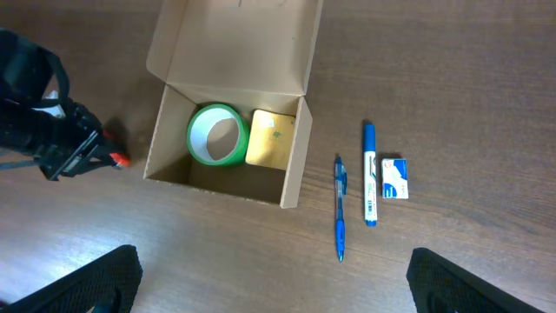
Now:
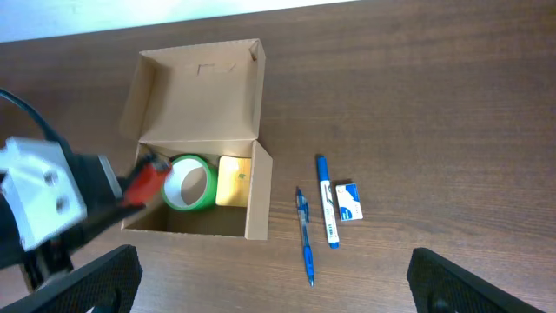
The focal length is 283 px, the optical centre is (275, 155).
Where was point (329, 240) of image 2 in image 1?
[366, 217]
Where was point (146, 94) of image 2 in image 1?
[176, 26]
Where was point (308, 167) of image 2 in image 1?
[353, 133]
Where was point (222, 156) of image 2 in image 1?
[257, 110]
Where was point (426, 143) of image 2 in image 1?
[497, 123]
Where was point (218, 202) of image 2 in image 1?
[248, 160]
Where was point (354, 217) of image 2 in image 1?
[398, 196]
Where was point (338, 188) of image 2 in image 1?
[385, 161]
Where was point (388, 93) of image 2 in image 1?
[462, 57]
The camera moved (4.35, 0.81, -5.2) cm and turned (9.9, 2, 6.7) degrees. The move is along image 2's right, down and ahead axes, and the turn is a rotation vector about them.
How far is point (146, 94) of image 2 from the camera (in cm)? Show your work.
Same point in image 1: (176, 26)
Lens distortion: small
Without the rotation = (176, 26) rotated by (-9.9, -2, -6.7) degrees = (160, 92)
Parallax in x = 160 - 146 = 14 px
Pixels from centre = 160 - 275 = -115 px
Depth = (focal length * move right - pixels from centre * move ahead) / parallax = (283 * 4.35 - (-115) * (-5.2)) / 14 = (1231.05 - 598) / 14 = 633.05 / 14 = 45.2 cm
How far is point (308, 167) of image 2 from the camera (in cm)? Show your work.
Same point in image 1: (353, 133)
Lens distortion: small
Without the rotation = (353, 133) rotated by (-9.9, -2, -6.7) degrees = (342, 174)
Parallax in x = 342 - 308 = 34 px
Pixels from centre = 342 - 275 = 67 px
Depth = (focal length * move right - pixels from centre * move ahead) / parallax = (283 * 4.35 - 67 * (-5.2)) / 34 = (1231.05 - (-348.4)) / 34 = 1579.45 / 34 = 46.5 cm
